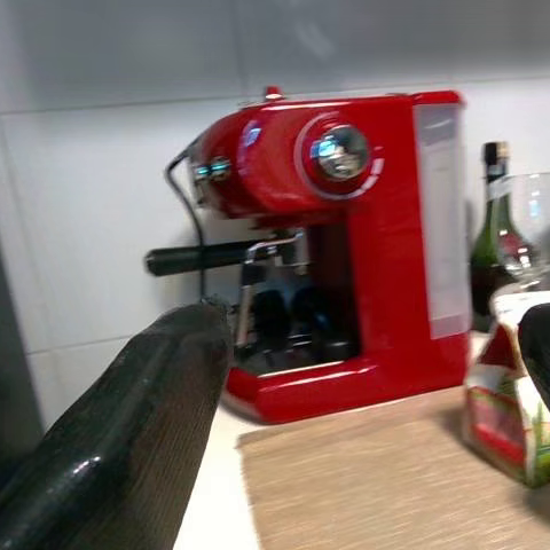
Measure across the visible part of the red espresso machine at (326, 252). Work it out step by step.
True size ≈ 30.9 cm
Endpoints: (147, 259), (464, 247)
Size in pixels = sqrt((464 - 147)^2 + (259 - 247)^2) = 317 px
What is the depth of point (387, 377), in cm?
42.9
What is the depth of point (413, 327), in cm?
43.2
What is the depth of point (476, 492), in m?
0.289
